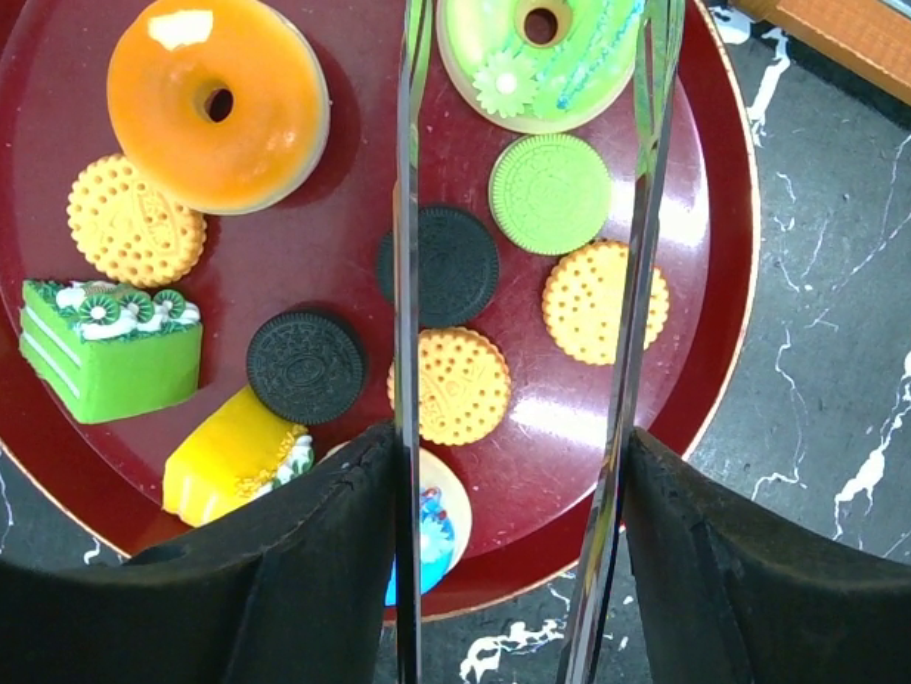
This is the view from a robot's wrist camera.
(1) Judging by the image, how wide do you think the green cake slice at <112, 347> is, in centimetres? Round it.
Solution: 7 centimetres.
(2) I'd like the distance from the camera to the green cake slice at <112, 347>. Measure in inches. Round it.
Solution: 8 inches.
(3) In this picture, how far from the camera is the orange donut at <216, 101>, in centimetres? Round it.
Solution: 22 centimetres.
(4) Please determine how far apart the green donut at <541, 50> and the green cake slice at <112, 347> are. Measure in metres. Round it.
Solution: 0.17 metres.
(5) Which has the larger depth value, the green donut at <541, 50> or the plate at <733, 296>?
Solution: The plate.
